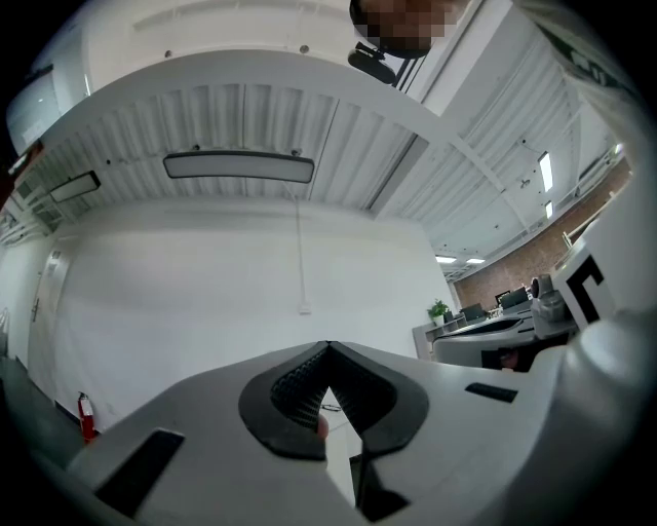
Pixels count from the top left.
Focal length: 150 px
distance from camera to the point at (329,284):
135.4 centimetres
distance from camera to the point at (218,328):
92.1 centimetres
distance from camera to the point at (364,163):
145.5 centimetres
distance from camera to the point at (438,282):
183.2 centimetres
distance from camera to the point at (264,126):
99.7 centimetres
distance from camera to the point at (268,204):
160.5 centimetres
